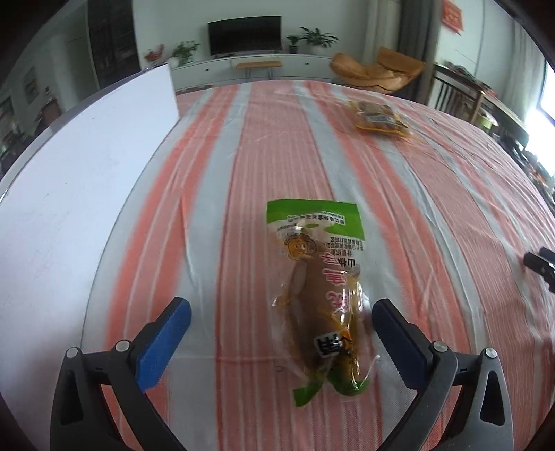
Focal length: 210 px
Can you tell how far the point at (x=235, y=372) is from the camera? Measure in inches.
3.7

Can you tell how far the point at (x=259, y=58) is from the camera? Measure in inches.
71.6

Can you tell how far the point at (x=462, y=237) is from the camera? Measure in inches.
5.8

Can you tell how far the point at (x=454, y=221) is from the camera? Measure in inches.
6.3

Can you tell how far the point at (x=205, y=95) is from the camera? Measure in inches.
14.2

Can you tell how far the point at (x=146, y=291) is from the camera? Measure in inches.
4.7

